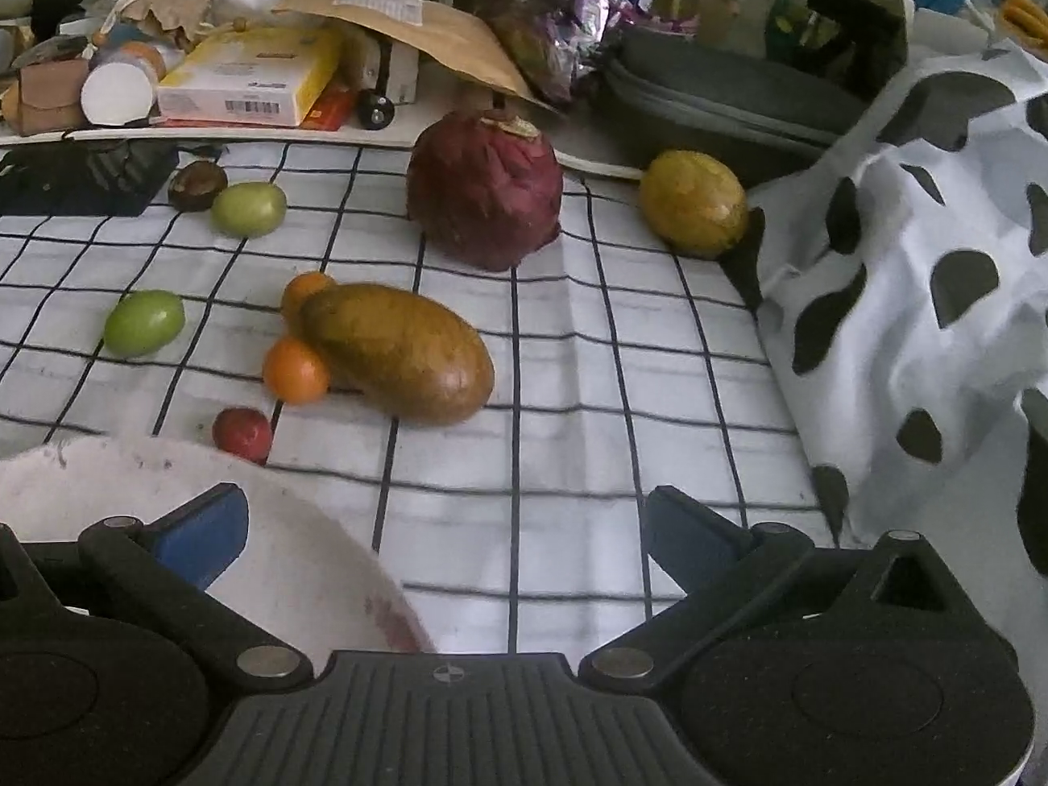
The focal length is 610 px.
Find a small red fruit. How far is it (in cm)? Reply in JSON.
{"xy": [242, 432], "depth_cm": 20.4}
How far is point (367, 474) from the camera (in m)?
0.214
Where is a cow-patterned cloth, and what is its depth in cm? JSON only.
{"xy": [939, 283], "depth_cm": 21.4}
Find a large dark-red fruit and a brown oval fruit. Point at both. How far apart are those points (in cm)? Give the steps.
Large dark-red fruit: at (486, 191), depth ≈ 25.5 cm
Brown oval fruit: at (403, 364), depth ≈ 20.8 cm
Difference in the image plane ≈ 8.0 cm
Depth difference = 25.5 − 20.8 = 4.7 cm
Total distance = √(difference in the image plane² + depth difference²) = √(8.0² + 4.7²) = 9.3 cm
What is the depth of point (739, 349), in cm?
27.1
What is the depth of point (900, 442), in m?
0.201
